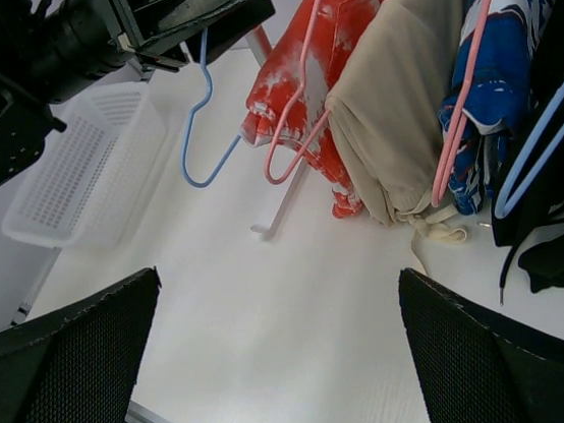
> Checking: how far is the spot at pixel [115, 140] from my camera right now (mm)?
922 millimetres
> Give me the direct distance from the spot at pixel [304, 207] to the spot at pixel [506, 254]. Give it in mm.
281 millimetres
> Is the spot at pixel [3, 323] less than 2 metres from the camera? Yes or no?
yes
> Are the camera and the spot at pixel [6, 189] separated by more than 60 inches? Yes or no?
no
